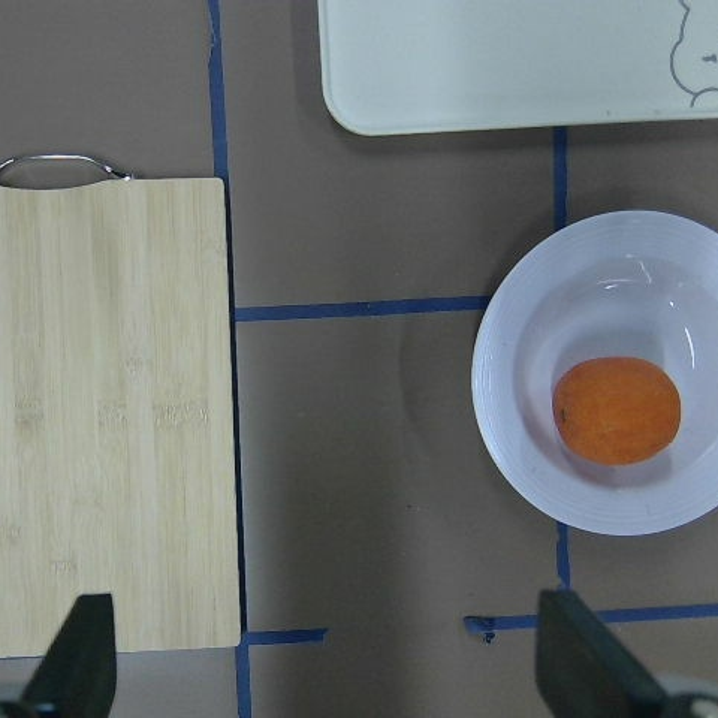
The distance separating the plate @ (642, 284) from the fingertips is 429 mm.
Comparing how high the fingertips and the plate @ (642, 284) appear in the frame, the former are lower.
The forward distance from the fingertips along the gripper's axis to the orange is 287 mm.
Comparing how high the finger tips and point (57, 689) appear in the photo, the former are higher.
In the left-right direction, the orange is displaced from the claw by 209 mm right.
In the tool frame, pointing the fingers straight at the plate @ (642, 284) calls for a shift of 250 mm right and 74 mm up.
